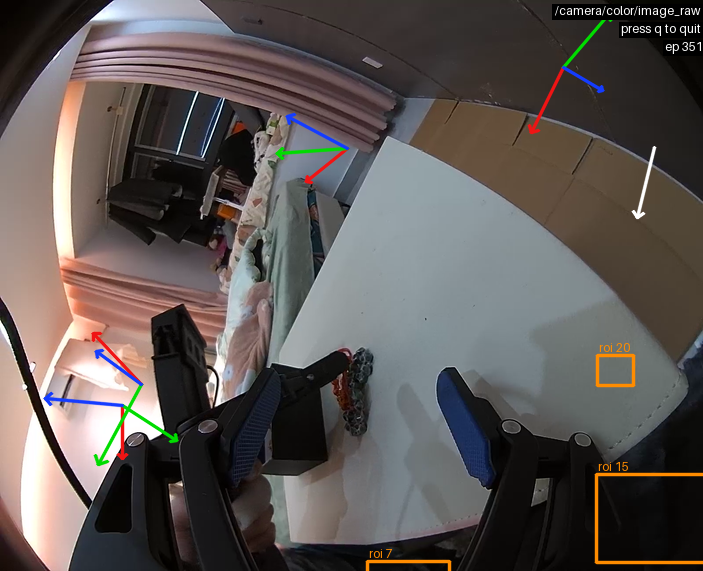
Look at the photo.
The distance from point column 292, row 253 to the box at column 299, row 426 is 0.705 meters.
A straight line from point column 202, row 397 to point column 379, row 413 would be 0.133 meters long.
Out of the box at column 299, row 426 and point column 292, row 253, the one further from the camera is point column 292, row 253.
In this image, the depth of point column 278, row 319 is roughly 0.663 meters.
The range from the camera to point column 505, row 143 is 0.613 meters.
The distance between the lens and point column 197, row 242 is 2.121 meters.
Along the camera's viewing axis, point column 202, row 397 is 0.171 meters out.
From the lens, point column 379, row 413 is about 0.185 meters away.
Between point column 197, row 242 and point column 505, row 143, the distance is 2.414 meters.
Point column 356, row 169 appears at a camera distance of 1.640 meters.
